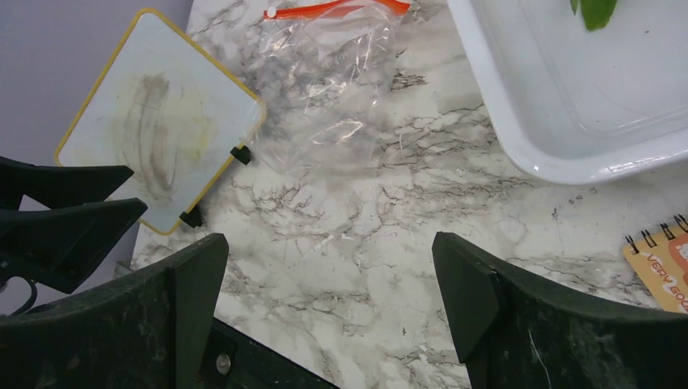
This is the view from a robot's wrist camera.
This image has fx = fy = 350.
gap fingertips the green leafy vegetable at [595, 16]: 34.3 centimeters
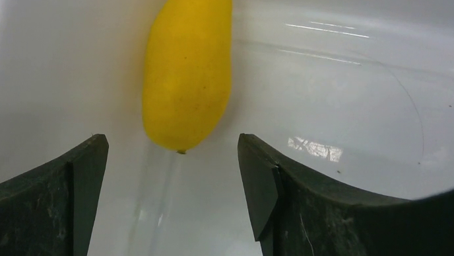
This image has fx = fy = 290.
gap fingertips the yellow fruit at [187, 81]: 4.7 centimeters
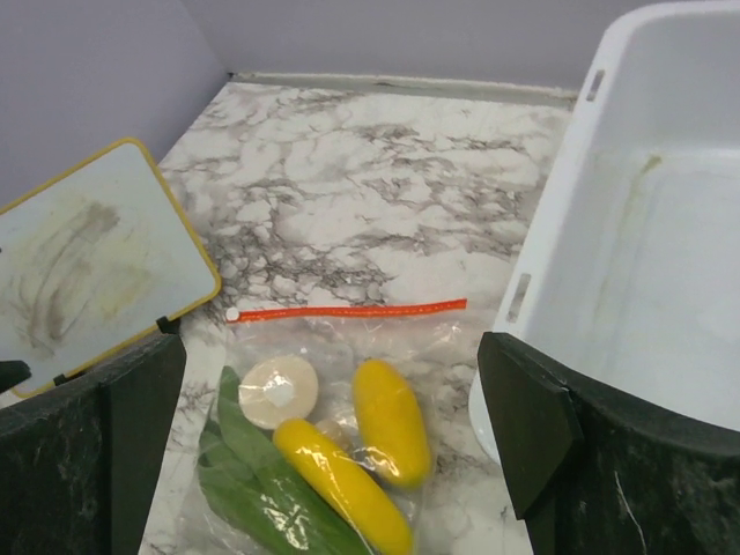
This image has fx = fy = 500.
gap fingertips the yellow fruit at [322, 463]: 26.7 centimeters
